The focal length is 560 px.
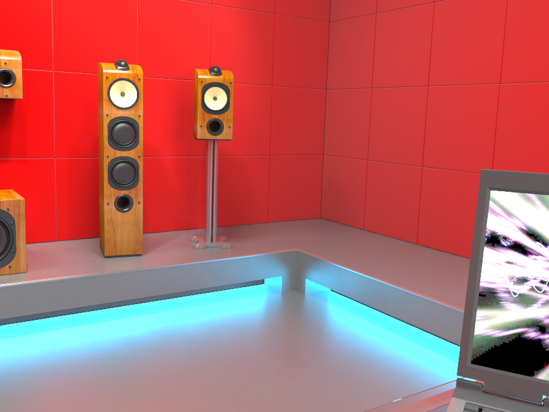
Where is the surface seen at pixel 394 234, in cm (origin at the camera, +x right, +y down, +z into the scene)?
(81, 19, 377)

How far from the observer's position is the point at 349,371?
233 centimetres

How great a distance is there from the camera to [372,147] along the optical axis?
153 inches

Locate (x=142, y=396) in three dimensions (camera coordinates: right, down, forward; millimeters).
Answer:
(-483, 699, 2058)

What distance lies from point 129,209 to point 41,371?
1019 mm

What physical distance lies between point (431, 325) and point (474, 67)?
153 cm

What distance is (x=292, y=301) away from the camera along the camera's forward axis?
318 centimetres

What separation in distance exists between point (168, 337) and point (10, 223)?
0.91m

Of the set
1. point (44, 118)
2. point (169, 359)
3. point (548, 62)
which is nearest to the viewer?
point (169, 359)

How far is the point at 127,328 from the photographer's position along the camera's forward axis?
2.69 meters

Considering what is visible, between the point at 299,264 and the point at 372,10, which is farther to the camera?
the point at 372,10

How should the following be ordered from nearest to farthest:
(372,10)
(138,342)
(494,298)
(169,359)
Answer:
(494,298) → (169,359) → (138,342) → (372,10)

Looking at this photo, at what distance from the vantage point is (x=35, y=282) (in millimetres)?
2537

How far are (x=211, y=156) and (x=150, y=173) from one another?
556 mm

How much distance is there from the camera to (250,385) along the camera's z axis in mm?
2179

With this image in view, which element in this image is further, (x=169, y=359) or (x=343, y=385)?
(x=169, y=359)

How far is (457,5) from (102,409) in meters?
2.81

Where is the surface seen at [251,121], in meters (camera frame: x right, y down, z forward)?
(-0.16, -0.60, 3.95)

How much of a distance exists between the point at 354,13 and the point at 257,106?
96 centimetres

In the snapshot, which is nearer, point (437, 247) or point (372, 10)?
point (437, 247)

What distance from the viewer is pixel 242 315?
2.93 meters

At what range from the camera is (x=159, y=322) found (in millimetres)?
2784

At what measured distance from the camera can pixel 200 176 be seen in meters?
3.80
